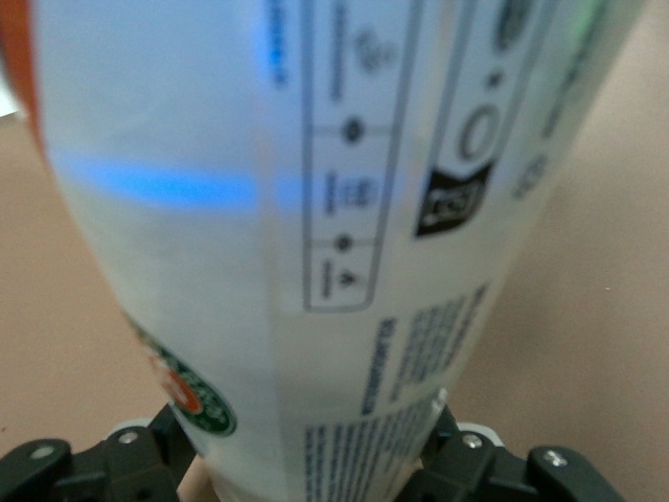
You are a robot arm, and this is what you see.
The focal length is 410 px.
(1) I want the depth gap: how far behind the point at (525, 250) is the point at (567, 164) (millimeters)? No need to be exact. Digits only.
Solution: 79
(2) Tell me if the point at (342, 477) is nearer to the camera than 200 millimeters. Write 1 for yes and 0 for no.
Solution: 1
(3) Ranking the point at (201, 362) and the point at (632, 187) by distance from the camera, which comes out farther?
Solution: point at (632, 187)
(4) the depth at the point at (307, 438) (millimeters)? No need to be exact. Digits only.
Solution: 77
